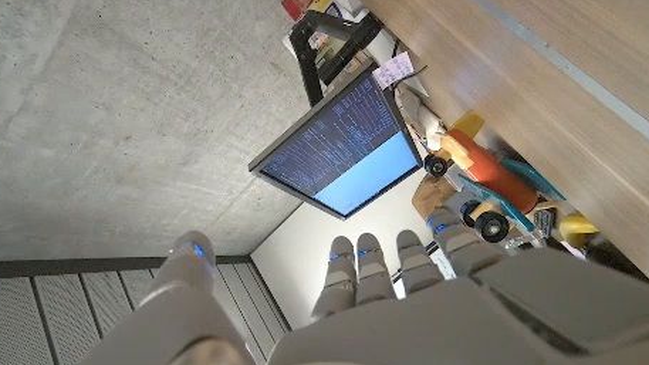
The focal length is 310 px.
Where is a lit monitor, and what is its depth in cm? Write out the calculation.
Location: (350, 142)
Edges: (285, 189), (398, 112)
Apparent span = √((398 - 285)² + (189 - 112)²) = 137 px
Actual span ≈ 35.8 cm
Distance = focal length × actual span / apparent span = 310 × 35.8 / 137 = 81.0 cm
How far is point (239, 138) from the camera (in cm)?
158.5
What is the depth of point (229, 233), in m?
2.296
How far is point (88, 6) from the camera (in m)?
0.865
